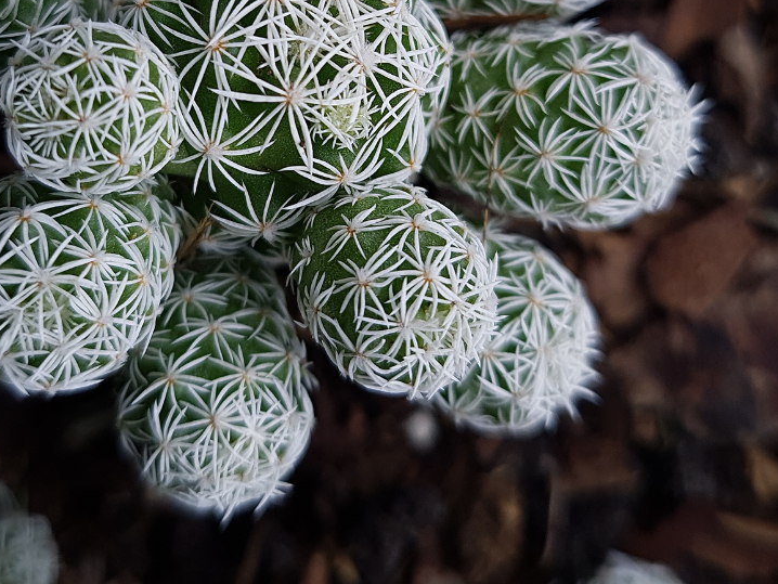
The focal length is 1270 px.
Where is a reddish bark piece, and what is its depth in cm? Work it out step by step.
Location: (699, 260)
Endpoints: (657, 302), (747, 213)
Size in pixels = √((747 − 657)² + (302 − 213)²) = 127 px
True size ≈ 1.4 cm
Distance = focal length × true size ÷ size in pixels = 1270 × 1.4 ÷ 127 = 14.0 cm
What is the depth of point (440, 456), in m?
0.135
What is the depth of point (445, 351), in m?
0.091
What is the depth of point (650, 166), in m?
0.105
